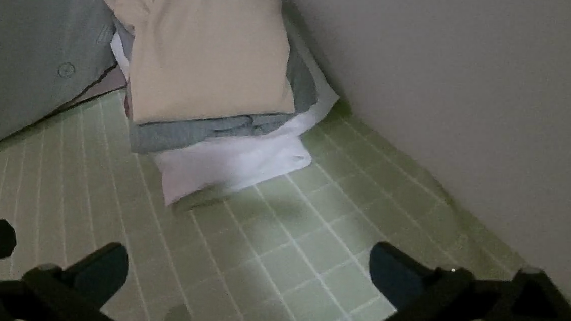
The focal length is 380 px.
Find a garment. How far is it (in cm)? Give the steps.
Pixel: (211, 45)
Opposite edges: (133, 51), (285, 35)
Size in the image = sqrt((285 - 133)^2 + (51 - 35)^2) = 153 px
True size ≈ 16.6 cm
Depth = focal length * true size / size in the image = 380 * 16.6 / 153 = 41.2 cm
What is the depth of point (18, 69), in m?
0.52
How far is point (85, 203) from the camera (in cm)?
34.7
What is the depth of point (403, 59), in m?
0.31
